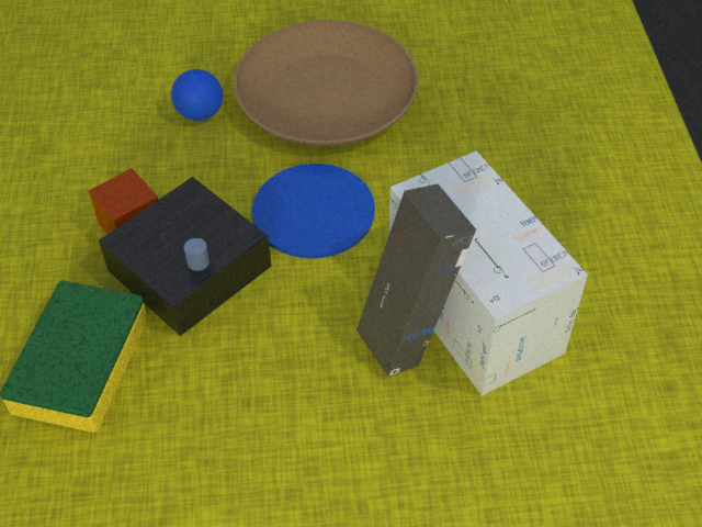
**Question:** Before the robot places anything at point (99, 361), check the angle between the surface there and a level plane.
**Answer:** Around 0 degrees

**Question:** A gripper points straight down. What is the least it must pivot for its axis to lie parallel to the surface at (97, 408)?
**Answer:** Around 2 degrees

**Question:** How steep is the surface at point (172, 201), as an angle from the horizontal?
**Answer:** Around 0 degrees

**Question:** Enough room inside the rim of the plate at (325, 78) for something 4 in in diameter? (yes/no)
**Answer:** Yes

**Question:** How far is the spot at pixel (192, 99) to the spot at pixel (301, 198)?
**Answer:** Around 5 in

